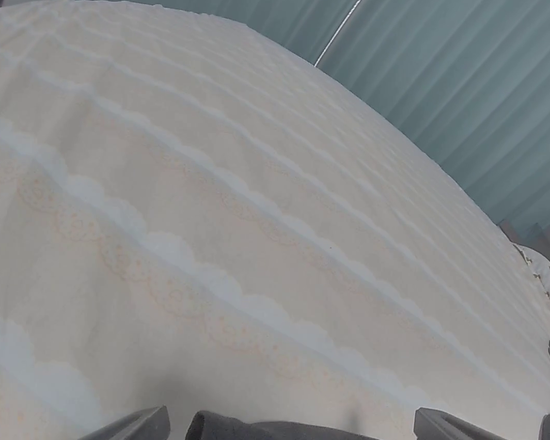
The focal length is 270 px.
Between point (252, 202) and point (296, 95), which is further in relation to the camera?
point (296, 95)

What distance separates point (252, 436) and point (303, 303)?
8.0 centimetres

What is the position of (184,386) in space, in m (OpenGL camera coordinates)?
(-0.036, -0.061, -0.086)

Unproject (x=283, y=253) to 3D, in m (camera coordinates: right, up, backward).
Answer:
(0.005, -0.021, -0.167)

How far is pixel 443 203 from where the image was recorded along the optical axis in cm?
54.2

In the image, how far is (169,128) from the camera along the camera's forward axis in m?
0.204

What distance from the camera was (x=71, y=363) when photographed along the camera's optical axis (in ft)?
0.238

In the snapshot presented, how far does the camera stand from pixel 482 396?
0.166 metres

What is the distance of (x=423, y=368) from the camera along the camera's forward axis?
15.5cm

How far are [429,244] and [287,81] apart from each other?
401 millimetres

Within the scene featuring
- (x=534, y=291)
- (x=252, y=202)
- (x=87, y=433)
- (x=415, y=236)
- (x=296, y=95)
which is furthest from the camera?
(x=534, y=291)

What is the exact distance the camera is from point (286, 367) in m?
0.112

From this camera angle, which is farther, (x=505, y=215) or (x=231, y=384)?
(x=505, y=215)

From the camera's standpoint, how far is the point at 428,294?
0.229 metres

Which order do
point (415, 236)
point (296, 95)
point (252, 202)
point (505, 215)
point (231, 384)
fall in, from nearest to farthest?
point (231, 384), point (252, 202), point (415, 236), point (296, 95), point (505, 215)

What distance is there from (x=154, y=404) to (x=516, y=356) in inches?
17.81

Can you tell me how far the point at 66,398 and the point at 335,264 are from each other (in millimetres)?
169

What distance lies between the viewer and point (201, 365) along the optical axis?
9.5cm

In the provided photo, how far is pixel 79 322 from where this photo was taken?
84 mm

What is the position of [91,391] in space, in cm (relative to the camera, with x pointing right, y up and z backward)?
(-6.5, -5.5, -6.9)

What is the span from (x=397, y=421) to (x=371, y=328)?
61 mm

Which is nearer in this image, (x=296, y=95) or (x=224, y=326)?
(x=224, y=326)

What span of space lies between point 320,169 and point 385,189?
12.8 cm
